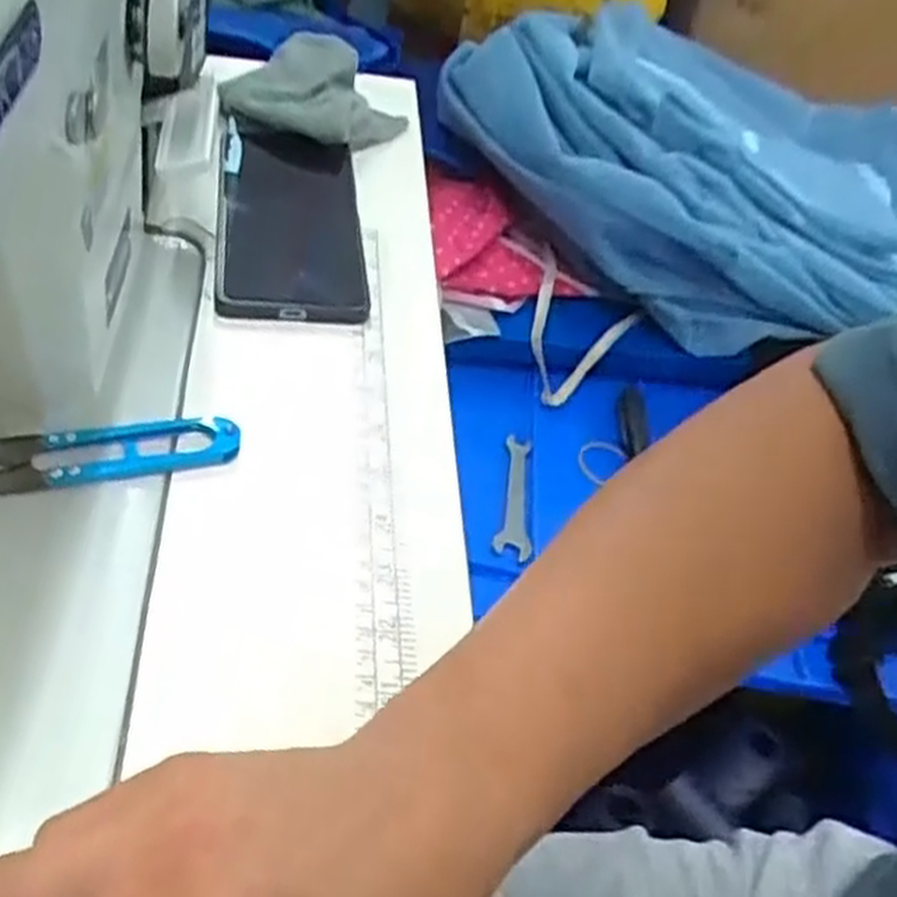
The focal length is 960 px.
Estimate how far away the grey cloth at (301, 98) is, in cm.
59.6
